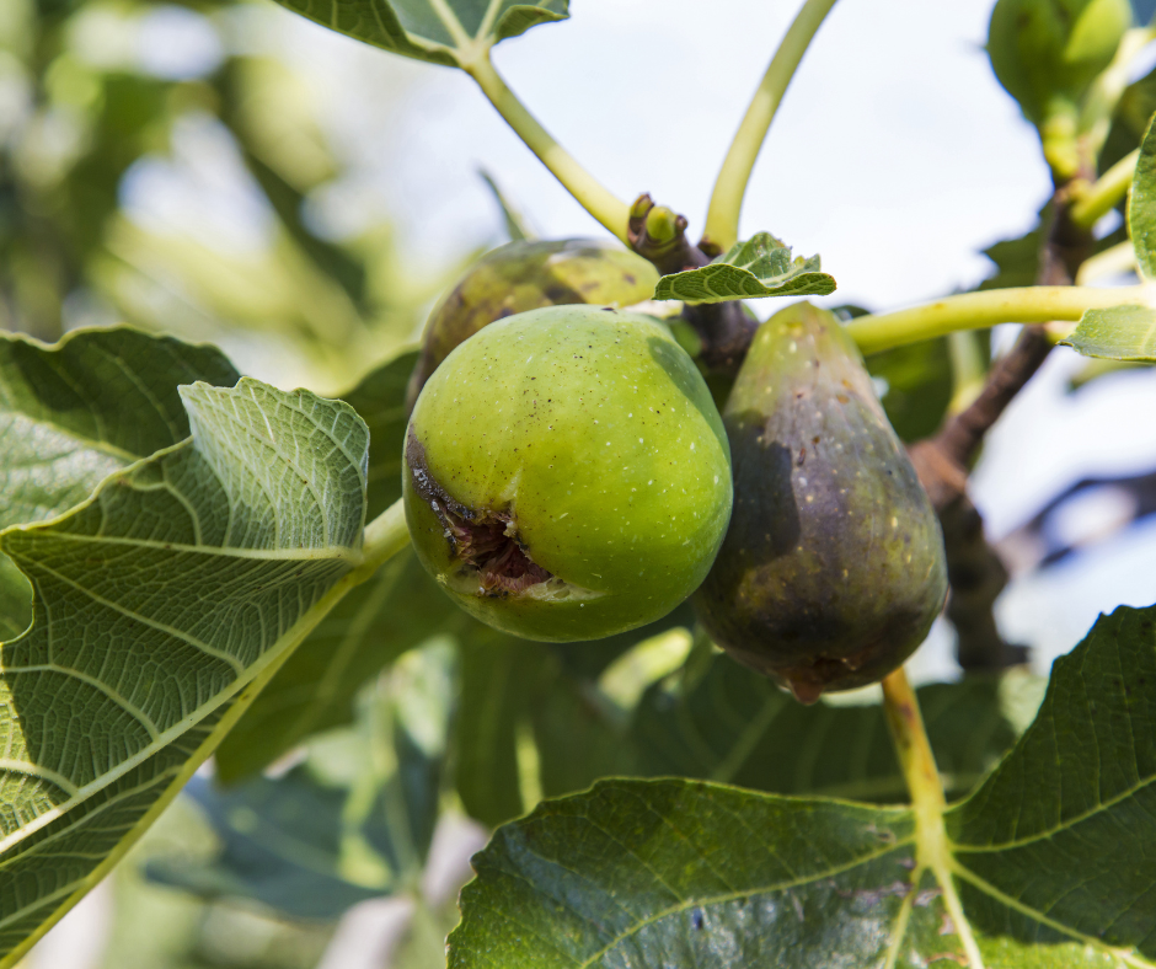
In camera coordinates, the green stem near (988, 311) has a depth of 25.9 cm.
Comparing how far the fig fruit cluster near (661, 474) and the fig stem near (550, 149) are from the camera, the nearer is the fig fruit cluster.
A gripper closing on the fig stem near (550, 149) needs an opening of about 0.4 cm.
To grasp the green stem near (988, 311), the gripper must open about 0.6 cm.
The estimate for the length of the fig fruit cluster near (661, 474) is 8.1 cm.
